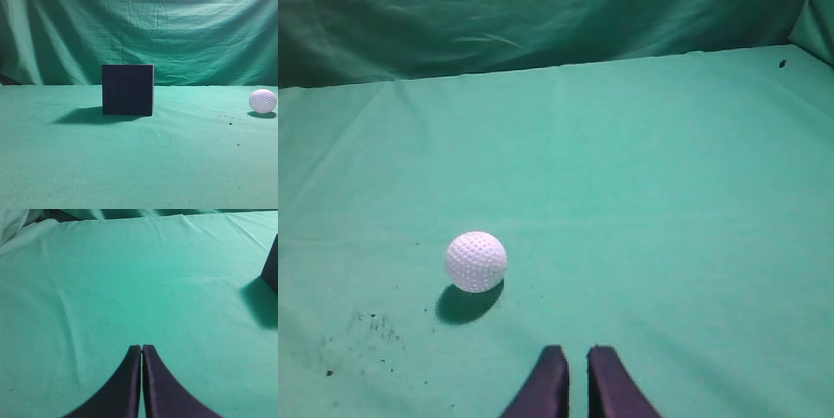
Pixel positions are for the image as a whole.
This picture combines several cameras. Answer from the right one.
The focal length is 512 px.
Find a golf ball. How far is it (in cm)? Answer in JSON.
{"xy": [476, 262], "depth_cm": 32.5}
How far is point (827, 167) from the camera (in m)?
0.426
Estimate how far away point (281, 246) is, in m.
0.419
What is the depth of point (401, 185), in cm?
47.5
